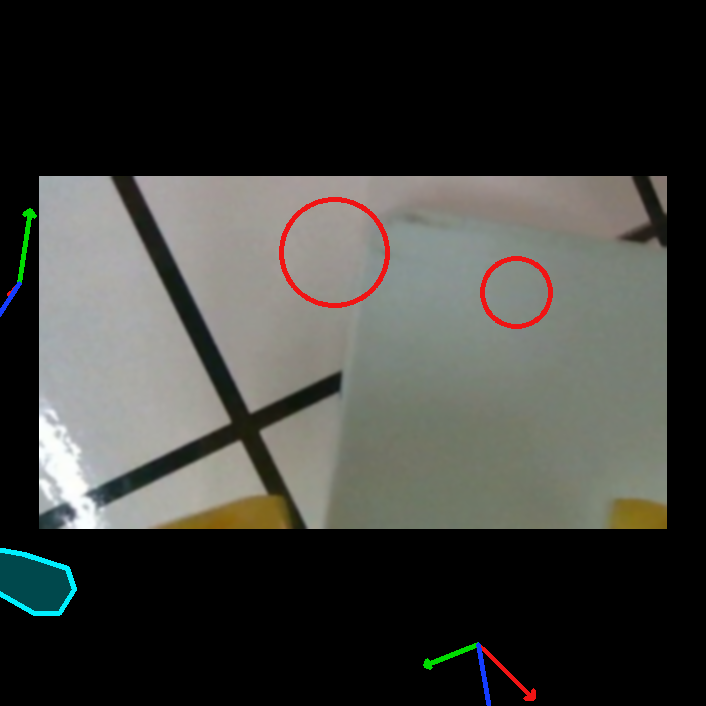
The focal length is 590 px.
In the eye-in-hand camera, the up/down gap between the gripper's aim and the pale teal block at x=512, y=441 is 2 mm up.
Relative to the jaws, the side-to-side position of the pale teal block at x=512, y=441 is 13 mm to the right.
